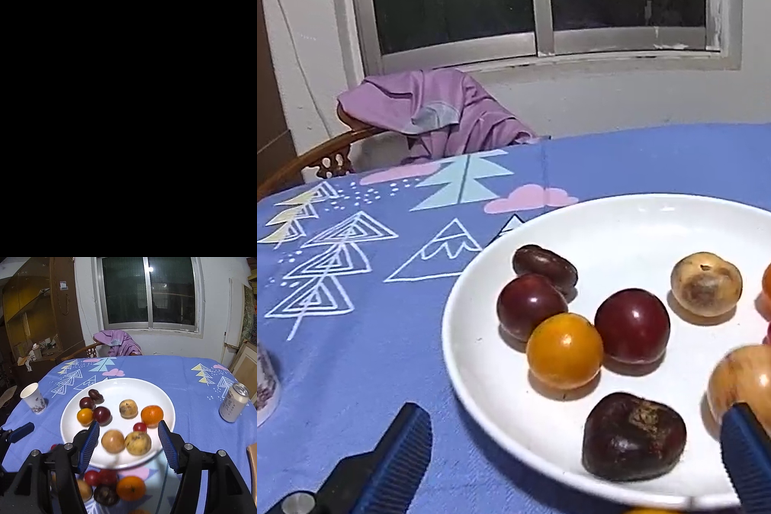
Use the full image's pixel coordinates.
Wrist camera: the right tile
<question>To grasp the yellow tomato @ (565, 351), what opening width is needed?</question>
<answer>1.5 inches</answer>
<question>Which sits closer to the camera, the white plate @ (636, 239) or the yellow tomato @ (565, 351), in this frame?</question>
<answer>The yellow tomato is nearer the lens.</answer>
